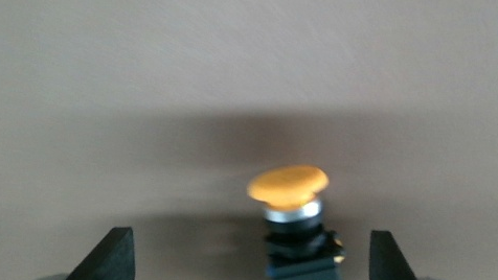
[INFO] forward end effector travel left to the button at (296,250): 3.7 cm
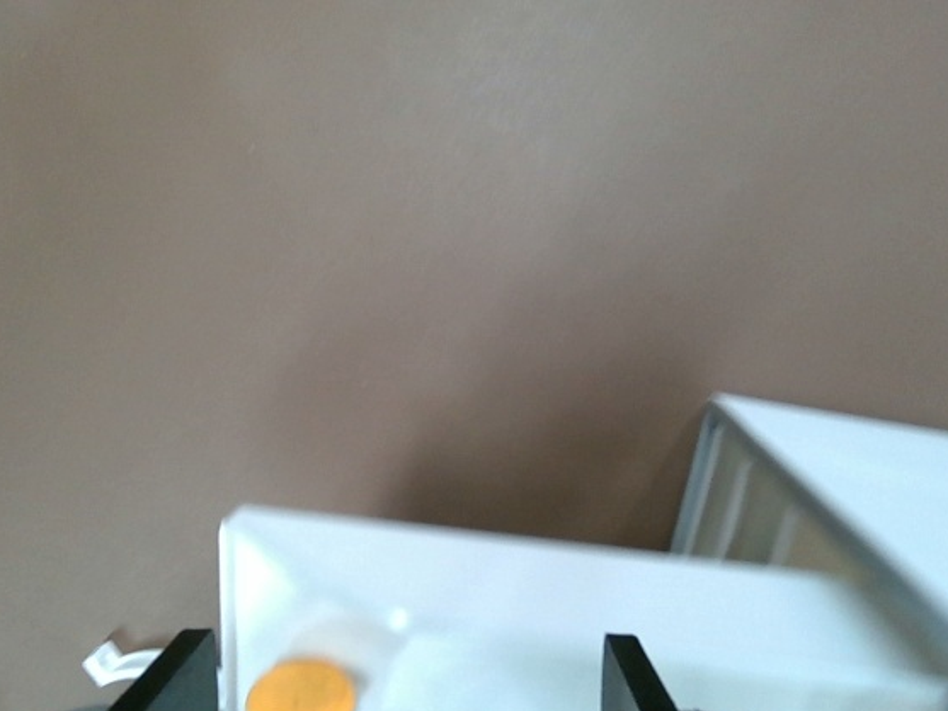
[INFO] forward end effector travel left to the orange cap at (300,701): 9.1 cm
